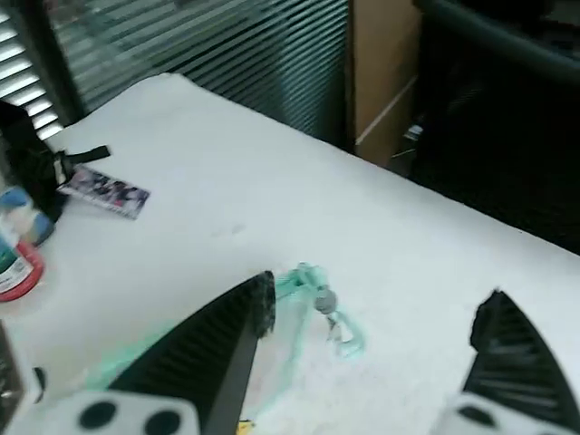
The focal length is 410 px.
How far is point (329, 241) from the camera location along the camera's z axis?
512 mm

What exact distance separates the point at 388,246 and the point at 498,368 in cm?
42.4

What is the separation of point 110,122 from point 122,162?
11.2 cm

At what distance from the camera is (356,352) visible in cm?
41.6

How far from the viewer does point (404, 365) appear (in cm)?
40.5

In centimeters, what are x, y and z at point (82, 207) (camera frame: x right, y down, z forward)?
(-27.3, -0.4, 55.7)

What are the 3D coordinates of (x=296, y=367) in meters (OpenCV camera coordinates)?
(0.012, 0.154, 0.406)

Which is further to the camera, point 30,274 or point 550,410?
point 30,274

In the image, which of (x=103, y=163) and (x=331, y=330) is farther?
(x=103, y=163)

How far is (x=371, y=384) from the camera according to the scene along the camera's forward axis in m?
0.394

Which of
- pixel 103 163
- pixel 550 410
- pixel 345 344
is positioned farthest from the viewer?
pixel 103 163

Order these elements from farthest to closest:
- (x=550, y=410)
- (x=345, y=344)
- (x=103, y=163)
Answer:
(x=103, y=163), (x=345, y=344), (x=550, y=410)

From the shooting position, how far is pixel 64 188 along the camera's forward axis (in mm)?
530

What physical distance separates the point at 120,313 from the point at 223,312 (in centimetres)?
38.9

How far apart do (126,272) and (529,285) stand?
18.16 inches

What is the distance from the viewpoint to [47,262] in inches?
19.67

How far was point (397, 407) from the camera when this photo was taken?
1.246ft

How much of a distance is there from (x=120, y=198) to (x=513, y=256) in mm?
494

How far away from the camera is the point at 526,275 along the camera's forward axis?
469mm

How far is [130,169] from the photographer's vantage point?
1.987 feet

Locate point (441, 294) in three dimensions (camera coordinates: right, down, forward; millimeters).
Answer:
(173, 93, 456)

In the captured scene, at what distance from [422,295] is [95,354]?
1.151ft

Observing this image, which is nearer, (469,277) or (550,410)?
(550,410)
